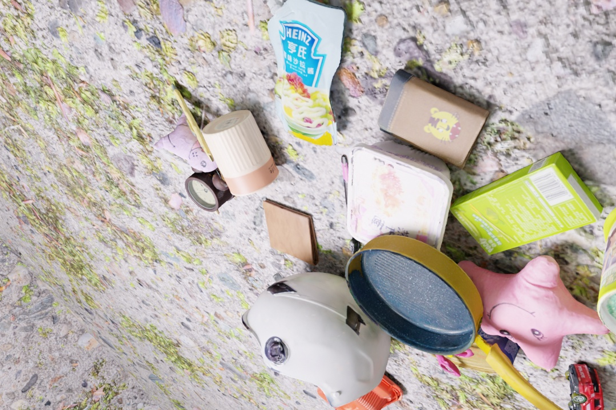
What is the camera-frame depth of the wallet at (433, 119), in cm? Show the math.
Edges: (386, 95), (476, 139)
True size across the view ≈ 11.6 cm
Size in the image = sqrt((476 - 386)^2 + (139 - 95)^2) = 100 px
Focal length ≈ 520 px
Distance from the camera = focal length * true size / size in the image = 520 * 11.6 / 100 = 60.3 cm
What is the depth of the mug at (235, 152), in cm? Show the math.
Edges: (223, 115), (259, 190)
True size across the view ≈ 12.9 cm
Size in the image = sqrt((259 - 223)^2 + (190 - 115)^2) = 83 px
Distance from the camera = focal length * true size / size in the image = 520 * 12.9 / 83 = 80.8 cm
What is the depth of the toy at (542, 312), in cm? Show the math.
Edges: (472, 262), (543, 368)
True size across the view ≈ 16.5 cm
Size in the image = sqrt((543 - 472)^2 + (368 - 262)^2) = 128 px
Distance from the camera = focal length * true size / size in the image = 520 * 16.5 / 128 = 67.0 cm
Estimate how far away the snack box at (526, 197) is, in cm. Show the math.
Edges: (471, 235), (584, 182)
True size across the view ≈ 14.7 cm
Size in the image = sqrt((584 - 471)^2 + (235 - 182)^2) = 125 px
Distance from the camera = focal length * true size / size in the image = 520 * 14.7 / 125 = 61.2 cm
